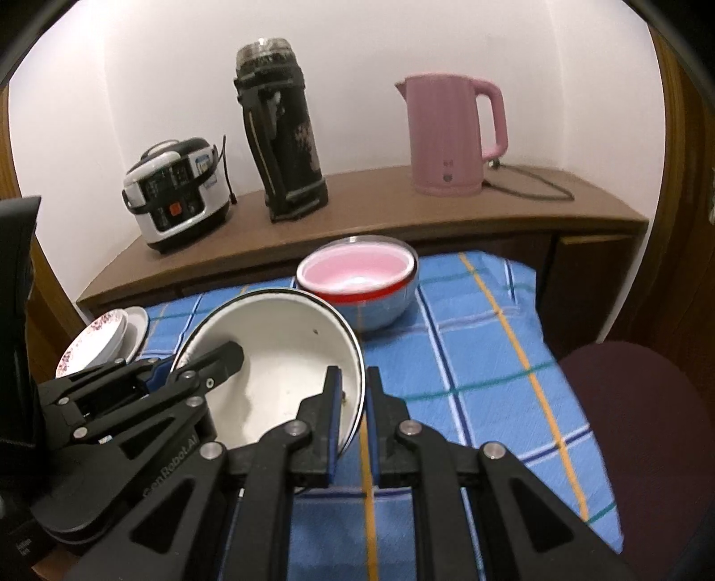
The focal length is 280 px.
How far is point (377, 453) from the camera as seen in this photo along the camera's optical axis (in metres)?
0.07

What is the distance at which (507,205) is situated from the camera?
0.39 m

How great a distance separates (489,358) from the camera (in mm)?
232

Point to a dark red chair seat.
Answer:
(639,424)

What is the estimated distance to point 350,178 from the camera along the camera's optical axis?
0.61 metres

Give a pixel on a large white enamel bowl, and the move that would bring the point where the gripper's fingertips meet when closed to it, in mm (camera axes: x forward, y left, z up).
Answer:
[277,352], offset (31, 44, 8)

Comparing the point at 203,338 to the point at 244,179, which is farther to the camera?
the point at 244,179

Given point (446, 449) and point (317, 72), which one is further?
point (317, 72)

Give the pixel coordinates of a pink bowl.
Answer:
(357, 272)

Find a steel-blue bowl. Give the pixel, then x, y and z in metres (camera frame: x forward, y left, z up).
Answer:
(384, 308), at (0.240, -0.031, -0.002)

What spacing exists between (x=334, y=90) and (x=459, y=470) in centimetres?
76.3

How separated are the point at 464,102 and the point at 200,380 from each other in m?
0.51

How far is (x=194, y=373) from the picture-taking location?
0.361 feet

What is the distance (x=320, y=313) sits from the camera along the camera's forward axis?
13.9 centimetres

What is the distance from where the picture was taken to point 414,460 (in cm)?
6.8

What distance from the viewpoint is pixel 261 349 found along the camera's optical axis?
159mm

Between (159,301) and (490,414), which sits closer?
(490,414)

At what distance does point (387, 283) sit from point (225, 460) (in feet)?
0.63

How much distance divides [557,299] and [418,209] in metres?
0.34

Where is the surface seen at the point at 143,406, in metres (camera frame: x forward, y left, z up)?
(0.076, 0.077, -0.038)

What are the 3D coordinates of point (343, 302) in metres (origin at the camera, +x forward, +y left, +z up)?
(0.232, 0.004, 0.003)
